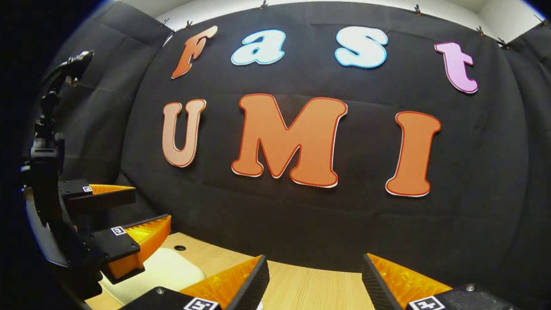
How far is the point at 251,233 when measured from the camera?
2.240 feet

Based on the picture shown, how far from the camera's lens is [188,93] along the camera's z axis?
2.553 feet

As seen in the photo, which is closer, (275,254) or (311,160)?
(311,160)

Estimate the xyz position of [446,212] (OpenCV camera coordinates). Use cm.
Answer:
(54.5, 20.5, 44.3)

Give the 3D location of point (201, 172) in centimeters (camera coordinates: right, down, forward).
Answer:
(-28.8, 7.1, 73.1)

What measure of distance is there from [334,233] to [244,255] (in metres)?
0.394

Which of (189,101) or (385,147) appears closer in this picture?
(385,147)

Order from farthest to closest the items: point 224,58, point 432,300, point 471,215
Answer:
point 224,58
point 471,215
point 432,300

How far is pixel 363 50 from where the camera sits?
561 millimetres

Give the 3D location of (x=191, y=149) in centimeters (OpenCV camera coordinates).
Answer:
(-33.1, -3.1, 73.9)

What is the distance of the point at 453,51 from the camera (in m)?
0.436

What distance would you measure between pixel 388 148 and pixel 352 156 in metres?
0.114

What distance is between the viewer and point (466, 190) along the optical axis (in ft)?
1.371

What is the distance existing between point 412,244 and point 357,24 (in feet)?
3.108

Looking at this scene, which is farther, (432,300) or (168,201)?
(168,201)

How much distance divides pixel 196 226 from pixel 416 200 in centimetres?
84.9

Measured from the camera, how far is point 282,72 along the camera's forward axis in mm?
643

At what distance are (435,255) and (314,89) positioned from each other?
2.572 ft

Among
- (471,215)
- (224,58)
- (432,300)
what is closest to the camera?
(432,300)

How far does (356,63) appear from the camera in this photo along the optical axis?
0.564 meters

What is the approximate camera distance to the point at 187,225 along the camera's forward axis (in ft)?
2.567

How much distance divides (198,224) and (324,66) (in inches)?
32.99

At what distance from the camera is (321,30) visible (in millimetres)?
618
